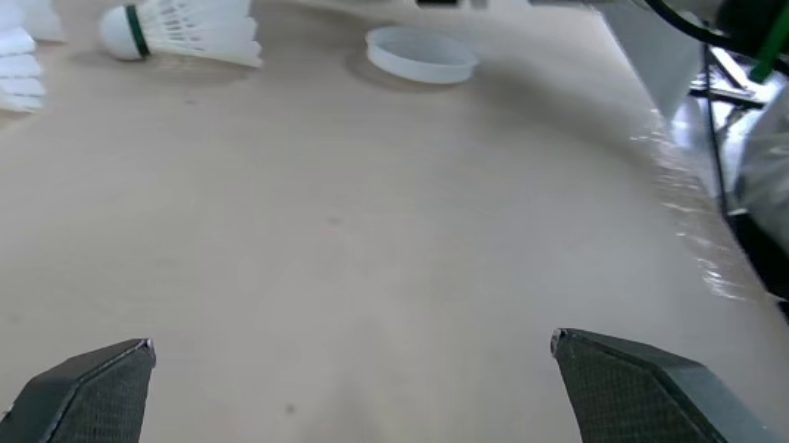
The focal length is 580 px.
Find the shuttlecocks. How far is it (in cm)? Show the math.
Position in the image: (189, 24)
Opposite edges: (109, 10), (250, 10)
Size in the image = 250 - 109 = 141 px
True size: about 7.1 cm
Depth = focal length * true size / size in the image = 580 * 7.1 / 141 = 29.2 cm
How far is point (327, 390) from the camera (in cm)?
15.4
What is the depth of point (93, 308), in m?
0.166
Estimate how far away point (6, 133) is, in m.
0.234
